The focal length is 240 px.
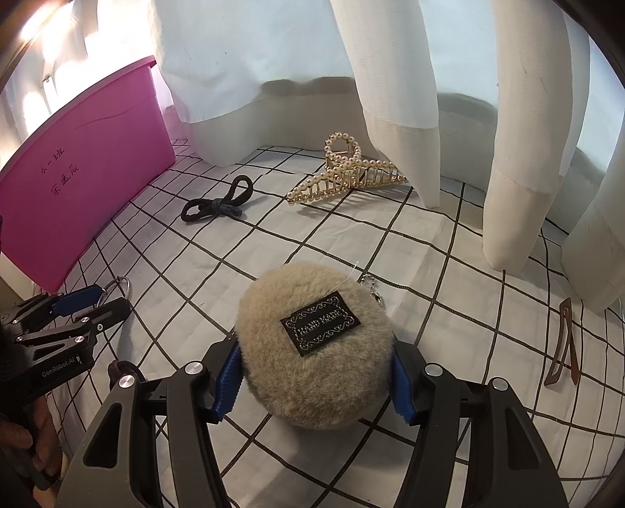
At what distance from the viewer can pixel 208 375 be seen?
7.4 cm

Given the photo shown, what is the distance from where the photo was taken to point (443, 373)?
71mm

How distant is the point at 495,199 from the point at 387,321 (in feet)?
0.352

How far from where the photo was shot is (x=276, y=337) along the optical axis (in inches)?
3.43

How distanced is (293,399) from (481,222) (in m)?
0.191

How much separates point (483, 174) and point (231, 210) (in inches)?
9.41

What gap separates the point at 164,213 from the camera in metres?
0.225

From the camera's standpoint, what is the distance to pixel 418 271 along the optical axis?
5.61 inches

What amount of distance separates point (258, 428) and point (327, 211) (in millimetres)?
158

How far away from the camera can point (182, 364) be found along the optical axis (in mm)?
124

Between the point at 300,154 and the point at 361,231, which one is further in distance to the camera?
the point at 300,154

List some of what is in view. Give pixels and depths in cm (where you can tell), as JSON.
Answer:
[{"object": "round fluffy beige puff", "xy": [313, 387], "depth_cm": 7.9}, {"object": "black hair tie", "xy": [219, 205]}, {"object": "brown snap clip", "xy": [563, 348]}, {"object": "bangle", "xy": [124, 282]}]

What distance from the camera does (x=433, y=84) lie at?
104 mm

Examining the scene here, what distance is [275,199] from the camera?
0.205 meters

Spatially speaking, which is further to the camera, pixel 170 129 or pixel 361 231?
pixel 170 129

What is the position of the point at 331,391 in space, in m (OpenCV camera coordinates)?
(0.006, 0.045, 0.079)

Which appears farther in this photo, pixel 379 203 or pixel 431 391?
pixel 379 203

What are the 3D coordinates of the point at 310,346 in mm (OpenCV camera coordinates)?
(-1, 29, 84)
